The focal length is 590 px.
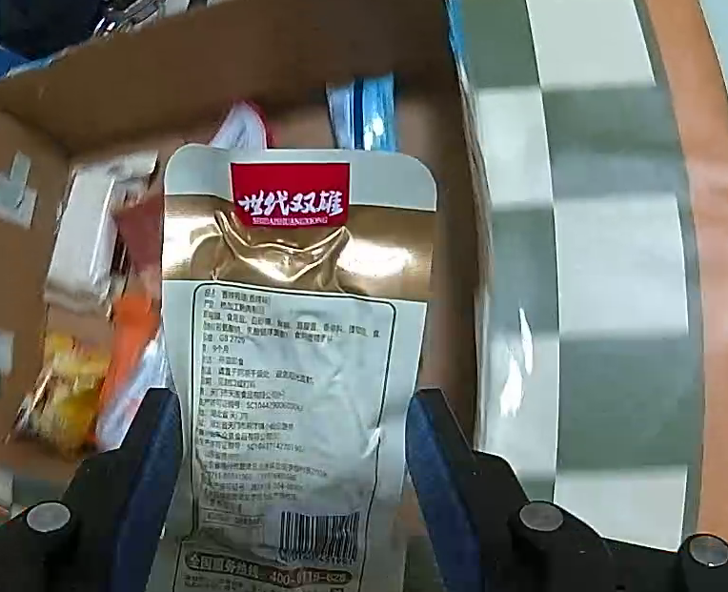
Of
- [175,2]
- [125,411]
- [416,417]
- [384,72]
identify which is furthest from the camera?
[175,2]

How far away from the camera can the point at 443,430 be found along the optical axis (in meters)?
0.105

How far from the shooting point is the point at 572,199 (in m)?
0.317

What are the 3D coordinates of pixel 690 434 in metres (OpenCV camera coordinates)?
(0.176, 0.075, 0.275)

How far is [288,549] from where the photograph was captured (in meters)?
0.123

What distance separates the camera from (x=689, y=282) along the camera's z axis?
289 mm

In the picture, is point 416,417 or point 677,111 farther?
point 677,111

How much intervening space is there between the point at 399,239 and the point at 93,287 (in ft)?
0.997

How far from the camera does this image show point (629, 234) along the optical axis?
0.998ft

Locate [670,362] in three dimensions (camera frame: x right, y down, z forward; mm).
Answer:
(165, 38, 285)

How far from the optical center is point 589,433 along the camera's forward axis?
293 mm

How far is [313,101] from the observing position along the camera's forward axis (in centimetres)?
36.2

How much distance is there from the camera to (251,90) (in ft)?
1.157

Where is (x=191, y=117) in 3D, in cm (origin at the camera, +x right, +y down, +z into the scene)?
(-11.8, -12.3, 38.3)

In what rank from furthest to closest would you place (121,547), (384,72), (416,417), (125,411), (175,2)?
(175,2)
(384,72)
(125,411)
(416,417)
(121,547)

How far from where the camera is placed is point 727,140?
29.2 cm

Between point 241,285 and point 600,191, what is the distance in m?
0.260

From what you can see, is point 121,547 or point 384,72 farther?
point 384,72

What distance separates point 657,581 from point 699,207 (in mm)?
280

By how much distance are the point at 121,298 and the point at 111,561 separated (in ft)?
1.066
